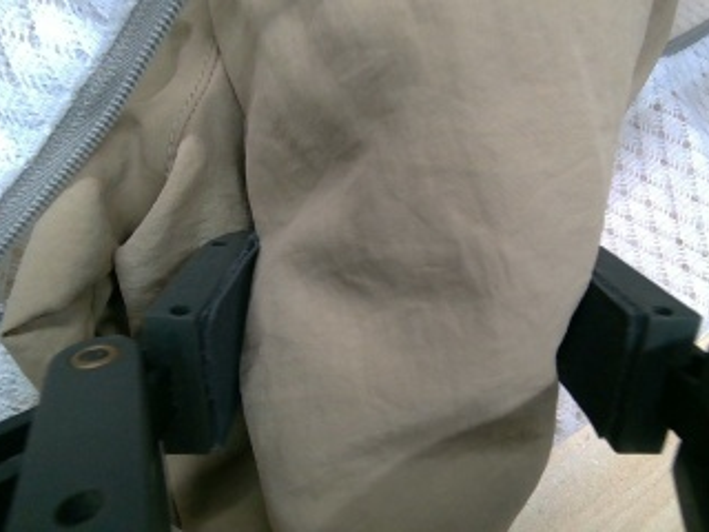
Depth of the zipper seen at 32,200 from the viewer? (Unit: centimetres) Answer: 9.3
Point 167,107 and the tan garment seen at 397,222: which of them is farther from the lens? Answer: point 167,107
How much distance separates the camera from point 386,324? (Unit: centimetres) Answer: 6.2
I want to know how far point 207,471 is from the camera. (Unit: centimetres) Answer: 9.0
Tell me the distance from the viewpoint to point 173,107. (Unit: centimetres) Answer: 8.3
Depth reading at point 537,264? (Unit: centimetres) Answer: 5.9
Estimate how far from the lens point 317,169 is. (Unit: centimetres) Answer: 6.8
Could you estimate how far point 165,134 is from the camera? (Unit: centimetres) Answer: 8.4
